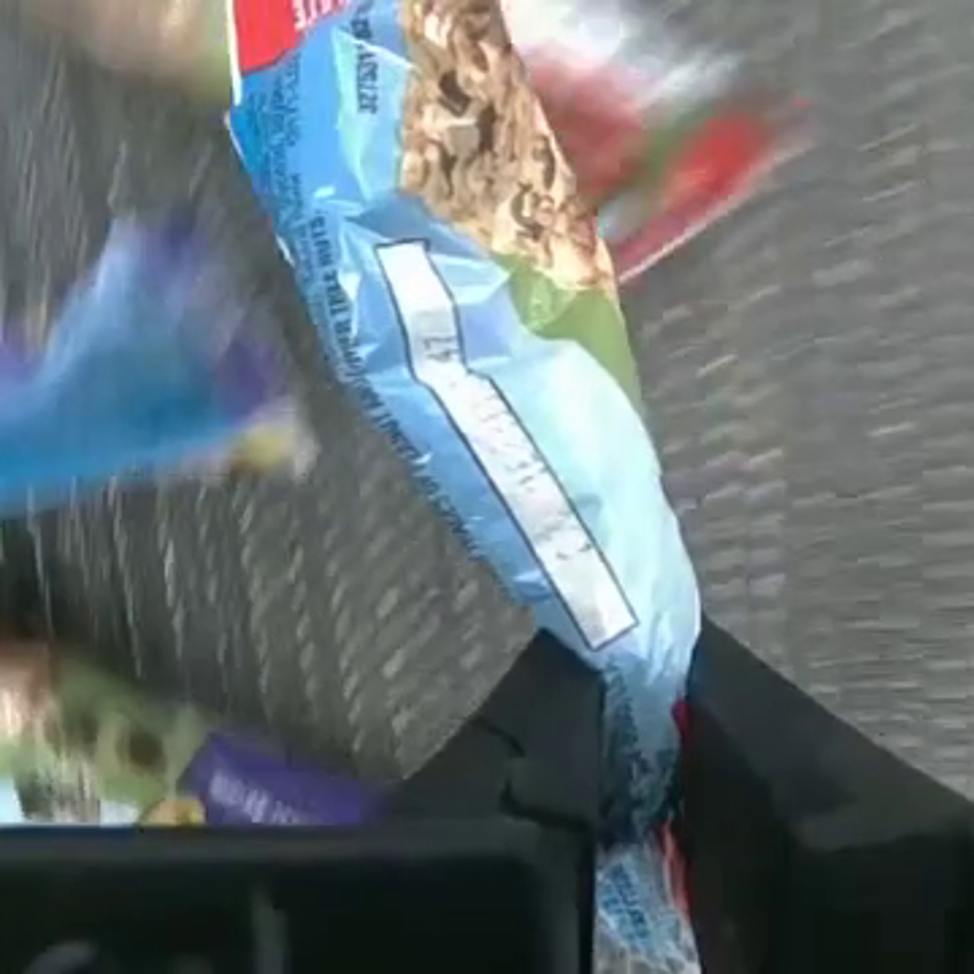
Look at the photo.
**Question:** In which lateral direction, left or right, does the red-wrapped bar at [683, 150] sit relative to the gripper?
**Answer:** Right

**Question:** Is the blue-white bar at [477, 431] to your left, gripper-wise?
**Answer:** Yes

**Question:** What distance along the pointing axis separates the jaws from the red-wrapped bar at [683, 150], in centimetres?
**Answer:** Roughly 5.5 centimetres

